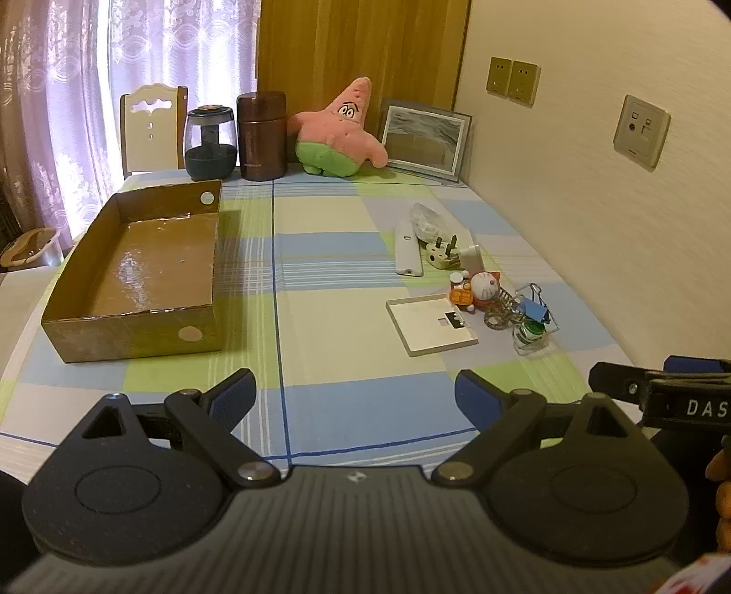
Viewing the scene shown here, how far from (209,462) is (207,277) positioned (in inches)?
16.03

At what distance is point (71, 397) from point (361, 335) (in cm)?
34.0

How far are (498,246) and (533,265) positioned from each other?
0.072 m

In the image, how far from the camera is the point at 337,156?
0.685m

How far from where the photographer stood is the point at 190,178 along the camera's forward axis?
2.273 ft

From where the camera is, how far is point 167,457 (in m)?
0.058

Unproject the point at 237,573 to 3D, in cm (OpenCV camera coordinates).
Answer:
(-1.7, 4.1, 3.4)

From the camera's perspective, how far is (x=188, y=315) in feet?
0.988

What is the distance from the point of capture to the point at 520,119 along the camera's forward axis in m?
0.560

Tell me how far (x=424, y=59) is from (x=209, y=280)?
0.715 metres

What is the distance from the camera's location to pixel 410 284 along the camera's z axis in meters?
0.462

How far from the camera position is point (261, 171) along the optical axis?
2.271ft

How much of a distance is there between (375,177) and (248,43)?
109.6 cm

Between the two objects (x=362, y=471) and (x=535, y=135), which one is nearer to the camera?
(x=362, y=471)

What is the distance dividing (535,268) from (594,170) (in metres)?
0.197

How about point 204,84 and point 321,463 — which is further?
point 204,84

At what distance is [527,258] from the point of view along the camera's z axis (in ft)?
1.802

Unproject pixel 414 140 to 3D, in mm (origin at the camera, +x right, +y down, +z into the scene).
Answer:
(140, -360, 756)

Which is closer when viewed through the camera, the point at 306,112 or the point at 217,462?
the point at 217,462

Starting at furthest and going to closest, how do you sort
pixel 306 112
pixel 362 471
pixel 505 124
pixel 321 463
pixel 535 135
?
1. pixel 306 112
2. pixel 505 124
3. pixel 535 135
4. pixel 321 463
5. pixel 362 471

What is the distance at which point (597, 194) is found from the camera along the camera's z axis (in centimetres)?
41.6

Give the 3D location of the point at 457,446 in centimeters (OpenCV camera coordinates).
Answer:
(9.3, 14.2, 28.0)

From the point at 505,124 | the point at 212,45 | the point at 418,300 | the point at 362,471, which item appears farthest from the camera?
the point at 212,45
